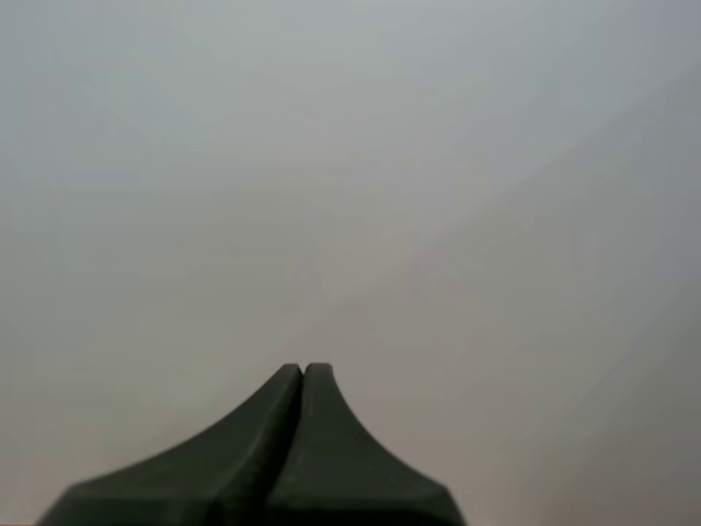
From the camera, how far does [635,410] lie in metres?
0.43

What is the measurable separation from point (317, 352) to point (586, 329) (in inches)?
10.02

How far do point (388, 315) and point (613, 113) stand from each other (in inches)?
9.47

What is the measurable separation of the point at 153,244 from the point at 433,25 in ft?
0.94

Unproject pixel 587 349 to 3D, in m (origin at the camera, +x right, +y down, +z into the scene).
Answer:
(0.224, 0.078, 0.402)

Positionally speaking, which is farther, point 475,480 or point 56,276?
point 475,480

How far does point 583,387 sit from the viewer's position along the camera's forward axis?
421mm

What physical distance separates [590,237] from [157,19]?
0.38 metres

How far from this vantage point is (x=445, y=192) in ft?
1.13

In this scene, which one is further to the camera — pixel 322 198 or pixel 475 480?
pixel 475 480

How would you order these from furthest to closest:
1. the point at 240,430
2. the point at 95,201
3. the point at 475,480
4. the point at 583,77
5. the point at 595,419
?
the point at 475,480
the point at 595,419
the point at 95,201
the point at 583,77
the point at 240,430

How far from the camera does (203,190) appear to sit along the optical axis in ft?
1.14

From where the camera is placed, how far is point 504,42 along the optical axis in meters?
0.30

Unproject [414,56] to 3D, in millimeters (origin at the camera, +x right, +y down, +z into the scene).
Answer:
(44, -151, 303)

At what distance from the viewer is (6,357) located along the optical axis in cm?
42.7

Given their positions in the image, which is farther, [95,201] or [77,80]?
[95,201]

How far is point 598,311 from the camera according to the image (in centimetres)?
38.5

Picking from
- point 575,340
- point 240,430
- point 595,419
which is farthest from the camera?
point 595,419

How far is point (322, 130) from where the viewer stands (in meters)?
0.33

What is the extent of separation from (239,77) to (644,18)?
285mm

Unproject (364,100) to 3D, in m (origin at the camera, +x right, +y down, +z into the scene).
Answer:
(0.008, -0.124, 0.315)

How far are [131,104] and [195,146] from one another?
0.05 meters

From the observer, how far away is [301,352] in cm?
41.2
